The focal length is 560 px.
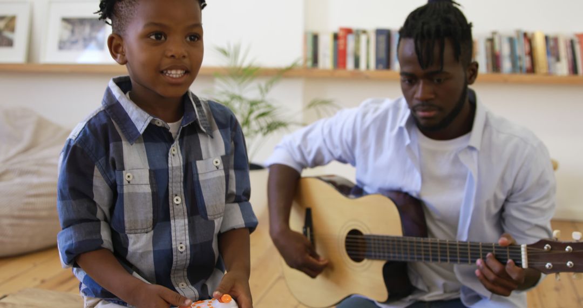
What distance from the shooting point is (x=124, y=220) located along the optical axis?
1040 millimetres

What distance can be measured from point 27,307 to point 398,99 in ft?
3.84

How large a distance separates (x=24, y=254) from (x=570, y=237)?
2973 millimetres

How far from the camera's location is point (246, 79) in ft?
12.7

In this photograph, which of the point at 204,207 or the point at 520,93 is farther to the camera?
the point at 520,93

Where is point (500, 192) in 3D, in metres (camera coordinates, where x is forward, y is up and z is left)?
(1.49, -0.10, -0.56)

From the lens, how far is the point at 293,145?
187 cm

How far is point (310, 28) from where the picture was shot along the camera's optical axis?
4.02 m

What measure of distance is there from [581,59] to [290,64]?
6.23 feet

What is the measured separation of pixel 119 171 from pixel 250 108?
2363 mm

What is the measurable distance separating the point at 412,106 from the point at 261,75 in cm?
249

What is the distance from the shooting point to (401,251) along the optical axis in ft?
5.18

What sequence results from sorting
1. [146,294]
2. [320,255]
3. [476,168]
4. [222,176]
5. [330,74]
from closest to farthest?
[146,294]
[222,176]
[476,168]
[320,255]
[330,74]

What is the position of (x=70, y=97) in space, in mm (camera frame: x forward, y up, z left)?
(4250, 429, 1679)

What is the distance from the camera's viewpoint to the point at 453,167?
1550mm

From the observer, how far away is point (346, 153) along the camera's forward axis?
177cm

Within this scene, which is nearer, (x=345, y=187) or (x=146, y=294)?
(x=146, y=294)

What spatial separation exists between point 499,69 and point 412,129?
93.1 inches

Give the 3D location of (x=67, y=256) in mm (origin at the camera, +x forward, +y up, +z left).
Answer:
(1005, -184, 402)

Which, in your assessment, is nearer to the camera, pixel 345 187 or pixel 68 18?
pixel 345 187

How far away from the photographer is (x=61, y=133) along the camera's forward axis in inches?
143

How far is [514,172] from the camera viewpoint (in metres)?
1.47

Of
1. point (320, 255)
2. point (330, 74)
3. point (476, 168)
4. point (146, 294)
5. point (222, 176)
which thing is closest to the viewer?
point (146, 294)
